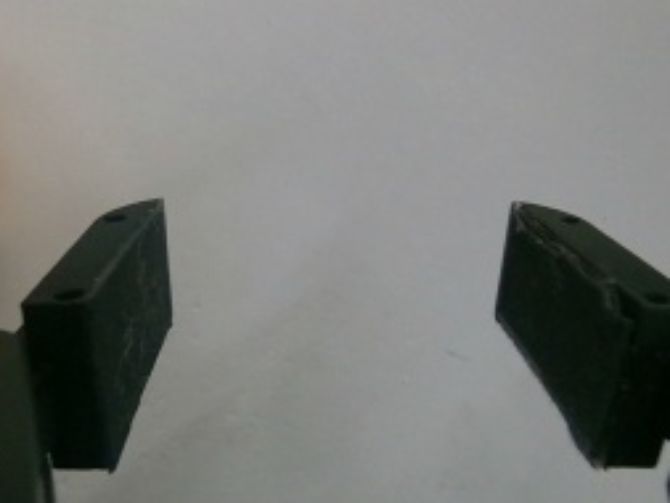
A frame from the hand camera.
The camera is separated from the spot at pixel [565, 313] by 9.1 centimeters.
The spot at pixel [668, 374] is at a depth of 7.9 centimeters.
The real-world distance between the spot at pixel [377, 321] and the spot at pixel [501, 491] is approximately 5.6 centimeters.
